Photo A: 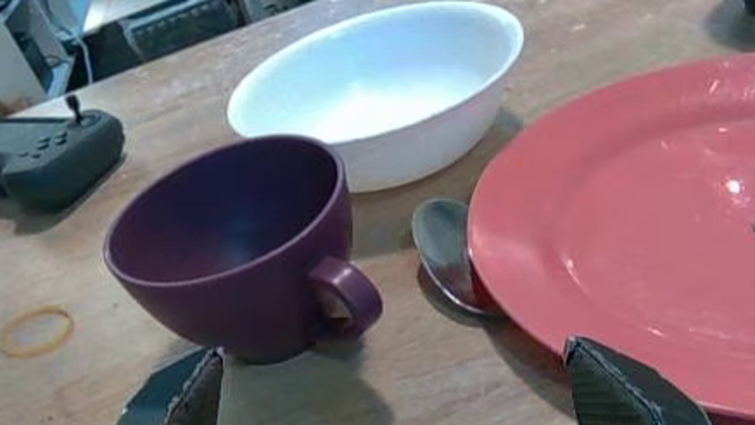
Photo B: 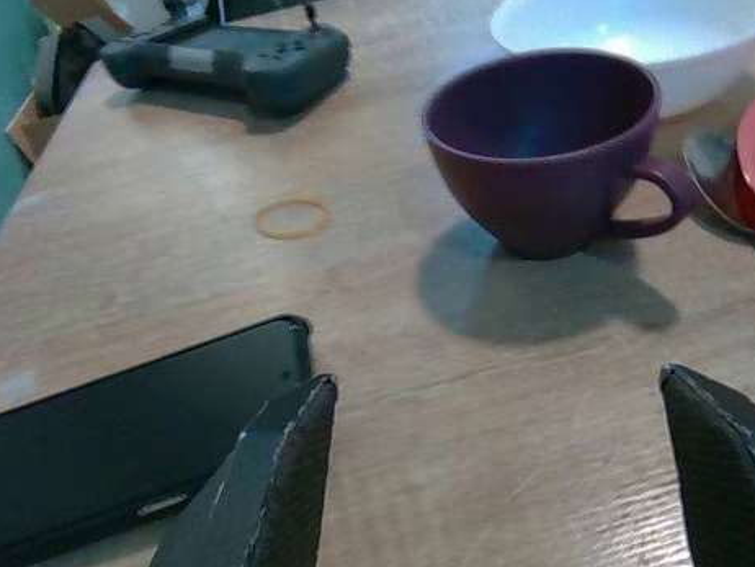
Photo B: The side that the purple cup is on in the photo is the right.
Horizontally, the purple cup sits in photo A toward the left.
